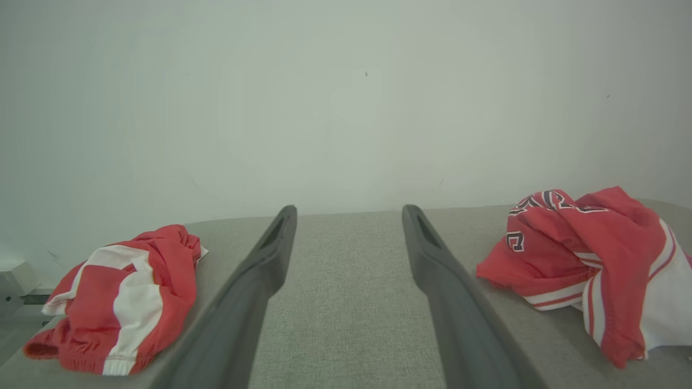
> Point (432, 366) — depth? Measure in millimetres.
Estimated at 217 millimetres.
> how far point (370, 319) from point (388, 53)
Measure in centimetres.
Estimated: 51.0 centimetres.
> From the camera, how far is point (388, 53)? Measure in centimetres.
Approximately 53.2 centimetres.
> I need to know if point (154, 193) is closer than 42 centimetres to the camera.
no
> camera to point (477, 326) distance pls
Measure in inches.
Somewhere near 2.4 inches.
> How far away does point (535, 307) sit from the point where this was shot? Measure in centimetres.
Around 25.8 centimetres.
